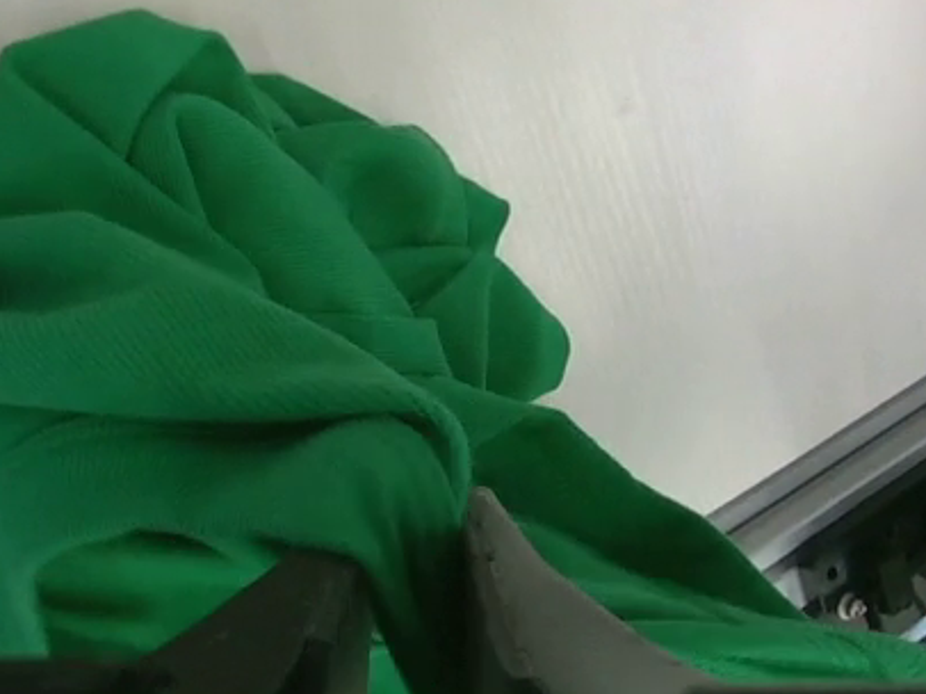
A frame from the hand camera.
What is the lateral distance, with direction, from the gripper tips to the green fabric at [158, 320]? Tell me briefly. About 4 cm left.
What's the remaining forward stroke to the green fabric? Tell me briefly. Something like 2 cm.
